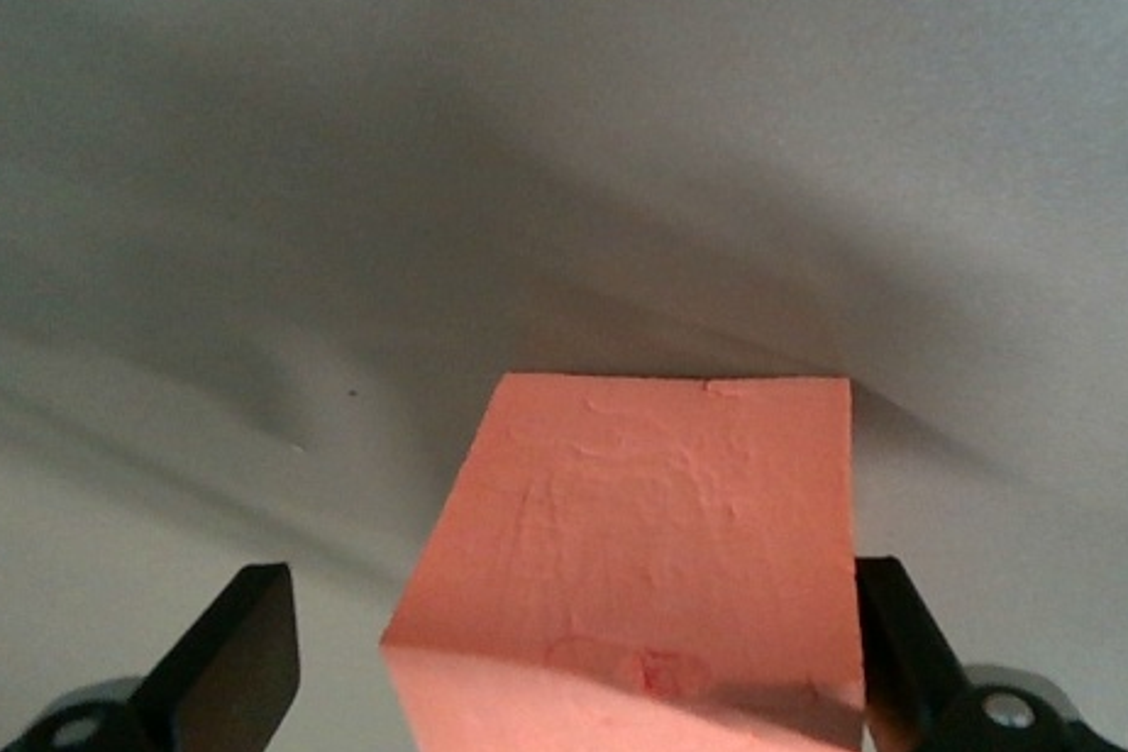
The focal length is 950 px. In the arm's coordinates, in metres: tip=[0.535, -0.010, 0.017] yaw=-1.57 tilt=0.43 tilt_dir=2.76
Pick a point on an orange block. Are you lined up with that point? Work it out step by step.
Orange block: at (623, 633)
Going straight down, the gripper lands at: (576, 584)
Error right in the picture: about 0.013 m
Error up in the picture: about 0.026 m, ignoring height (the point only appears below the landing spot because of the viewpoint)
Picture right, in the arm's axes = (cos(yaw), sin(yaw)) = (cos(-1.57), sin(-1.57)) = (0.001, -1.000)
Picture up, in the arm's axes = (-sin(yaw), cos(yaw)) = (1.000, 0.001)
Move = error right * picture right + error up * picture up = 0.013 * (0.001, -1.000) + 0.026 * (1.000, 0.001) = (0.026, -0.013) m
Goal = tip + move = (0.535, -0.010) + (0.026, -0.013) = (0.561, -0.023) m
Length of the move = sqrt(0.026^2 + (-0.013)^2) = 0.029 m
Lined up (within 0.02 m)? 0.029 >= 0.02, so no
